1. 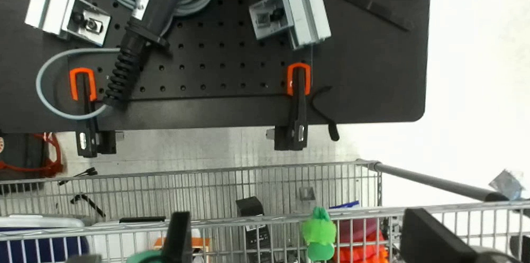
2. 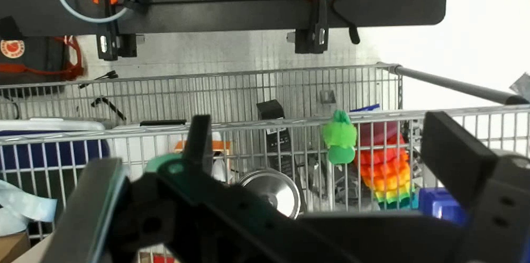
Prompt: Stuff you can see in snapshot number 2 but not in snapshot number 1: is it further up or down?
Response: Down.

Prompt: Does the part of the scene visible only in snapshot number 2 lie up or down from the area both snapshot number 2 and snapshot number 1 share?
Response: Down.

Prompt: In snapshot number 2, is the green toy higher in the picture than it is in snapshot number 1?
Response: Yes.

